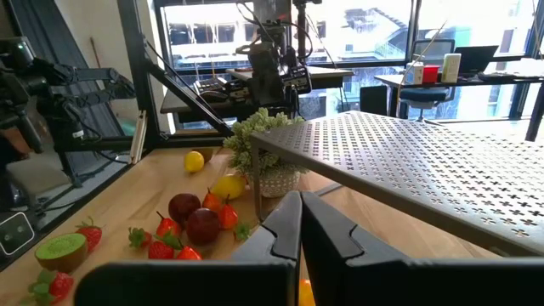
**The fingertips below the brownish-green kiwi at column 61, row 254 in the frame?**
no

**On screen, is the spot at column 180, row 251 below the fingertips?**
yes

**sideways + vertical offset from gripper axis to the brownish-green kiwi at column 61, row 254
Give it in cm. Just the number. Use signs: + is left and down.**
[26.3, 16.6]

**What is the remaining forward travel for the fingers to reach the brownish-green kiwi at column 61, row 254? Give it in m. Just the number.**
0.160

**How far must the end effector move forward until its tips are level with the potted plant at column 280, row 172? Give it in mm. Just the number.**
306

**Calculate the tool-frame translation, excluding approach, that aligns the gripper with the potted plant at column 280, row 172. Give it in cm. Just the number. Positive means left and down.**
[0.6, 12.8]

